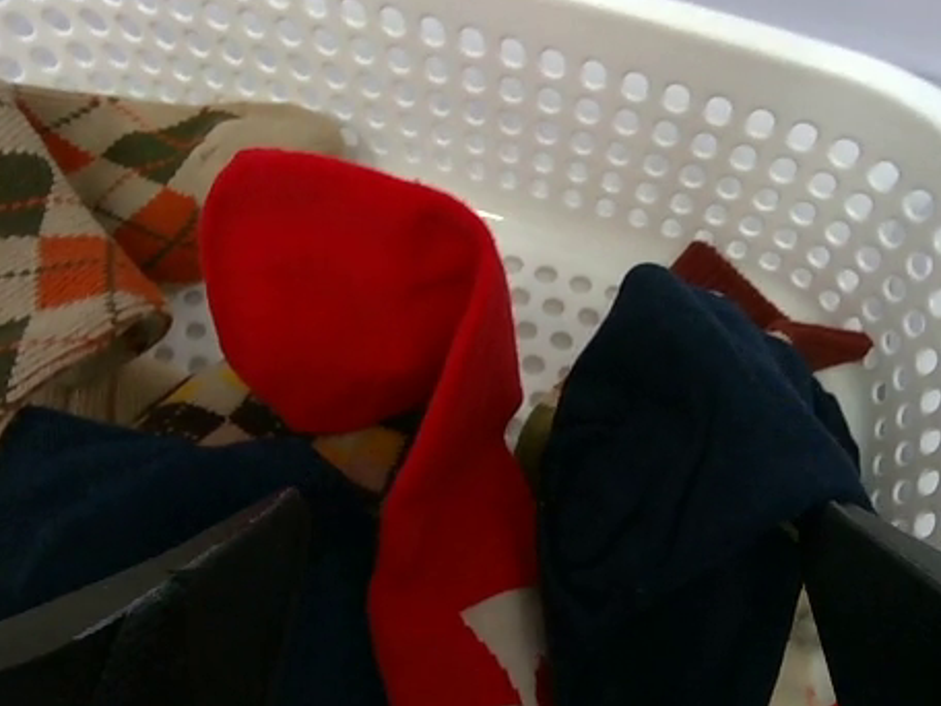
[request] To drag a selection box from the center of the argyle sock @ (13, 230) to the center of the navy sock @ (684, 519) in top-origin pixel coordinates, would the y displacement be negative or positive?
[reply] positive
[request] Picture this frame reflected across its vertical center line. On which side of the argyle sock @ (13, 230), left or right, does the navy sock @ (684, 519) land?
[reply] left
[request] Wiping the photo from its left edge toward its right edge, which gets reached sooner, the red sock @ (353, 300) or the navy sock @ (684, 519)?
[reply] the red sock
[request] Suppose someone pokes the argyle sock @ (13, 230) so it slides left in the picture; does it go away from the centre or toward the centre of the frame?
[reply] away from the centre
